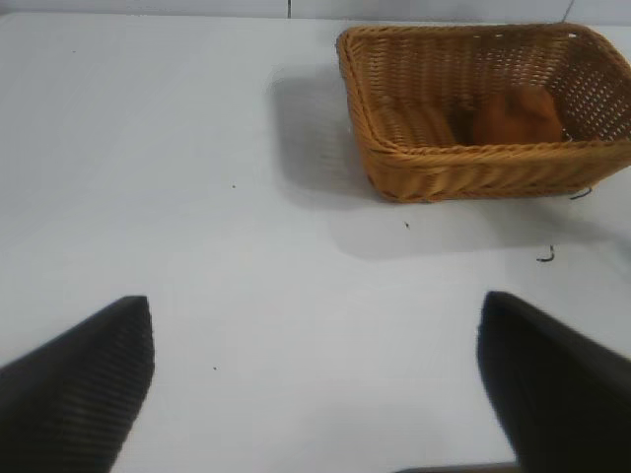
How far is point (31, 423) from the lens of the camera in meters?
0.076

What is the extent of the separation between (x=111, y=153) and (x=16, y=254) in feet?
0.423

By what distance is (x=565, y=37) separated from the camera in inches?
20.76

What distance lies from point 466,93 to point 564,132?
0.108 metres

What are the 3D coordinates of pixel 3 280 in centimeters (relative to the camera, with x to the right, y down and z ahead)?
(-24.5, 4.4, 39.6)

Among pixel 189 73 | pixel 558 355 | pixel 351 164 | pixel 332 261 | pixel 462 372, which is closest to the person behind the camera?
pixel 558 355

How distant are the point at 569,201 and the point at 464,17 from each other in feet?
1.080

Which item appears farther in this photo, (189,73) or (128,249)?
(189,73)

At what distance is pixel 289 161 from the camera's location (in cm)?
50.4

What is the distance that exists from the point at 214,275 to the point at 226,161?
0.132 m

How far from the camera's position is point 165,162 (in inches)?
19.18

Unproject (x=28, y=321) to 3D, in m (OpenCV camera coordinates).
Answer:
(-0.216, 0.072, 0.378)

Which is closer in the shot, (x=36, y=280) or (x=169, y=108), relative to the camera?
(x=36, y=280)

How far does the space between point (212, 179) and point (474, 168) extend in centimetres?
23.6

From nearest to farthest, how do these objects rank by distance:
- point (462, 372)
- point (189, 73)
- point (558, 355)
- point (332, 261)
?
1. point (558, 355)
2. point (462, 372)
3. point (332, 261)
4. point (189, 73)

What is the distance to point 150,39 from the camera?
2.020 ft

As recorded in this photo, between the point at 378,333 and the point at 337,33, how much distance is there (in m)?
0.422

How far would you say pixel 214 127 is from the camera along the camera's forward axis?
526 millimetres

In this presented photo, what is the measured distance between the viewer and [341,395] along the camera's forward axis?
360mm

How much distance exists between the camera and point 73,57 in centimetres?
58.1

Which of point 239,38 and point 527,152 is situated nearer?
point 527,152

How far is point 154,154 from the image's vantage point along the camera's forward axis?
493 mm

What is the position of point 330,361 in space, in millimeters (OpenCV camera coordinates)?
(7, 101, 375)
